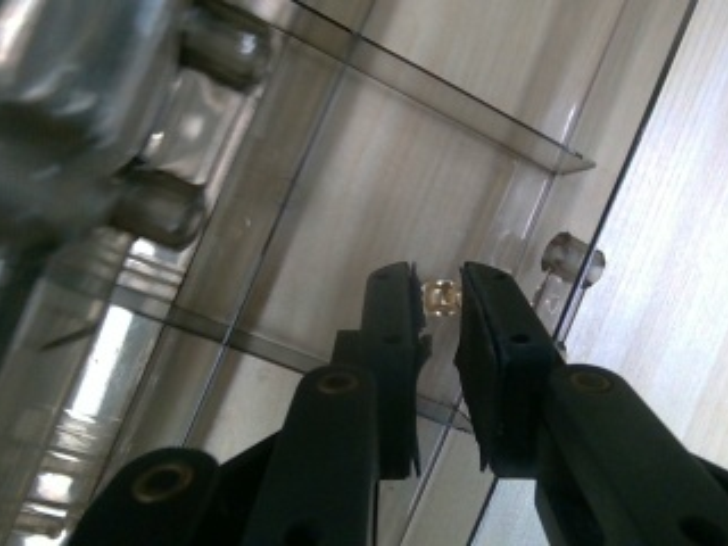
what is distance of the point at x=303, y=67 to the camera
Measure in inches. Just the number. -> 4.9
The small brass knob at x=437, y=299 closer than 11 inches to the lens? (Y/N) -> Y
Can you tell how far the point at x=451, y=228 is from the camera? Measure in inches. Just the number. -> 5.2
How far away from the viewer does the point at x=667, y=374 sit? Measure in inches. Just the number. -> 5.7
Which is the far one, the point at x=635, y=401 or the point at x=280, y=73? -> point at x=280, y=73
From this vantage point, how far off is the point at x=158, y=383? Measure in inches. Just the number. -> 4.9
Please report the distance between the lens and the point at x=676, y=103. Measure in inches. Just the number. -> 5.5
